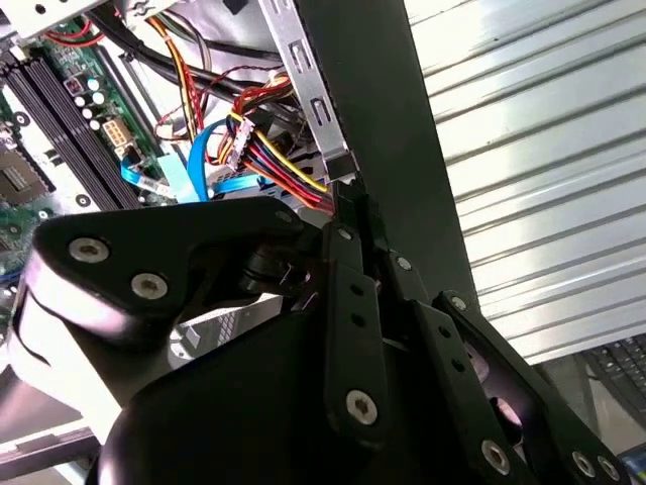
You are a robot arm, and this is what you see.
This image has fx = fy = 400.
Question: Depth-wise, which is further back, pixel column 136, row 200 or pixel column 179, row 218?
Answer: Pixel column 136, row 200 is the more distant one.

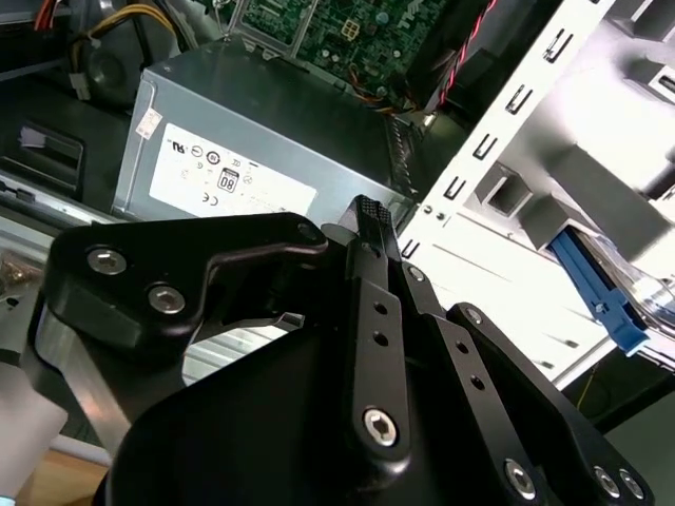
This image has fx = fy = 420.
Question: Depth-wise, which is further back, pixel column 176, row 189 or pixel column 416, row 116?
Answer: Pixel column 416, row 116 is the more distant one.

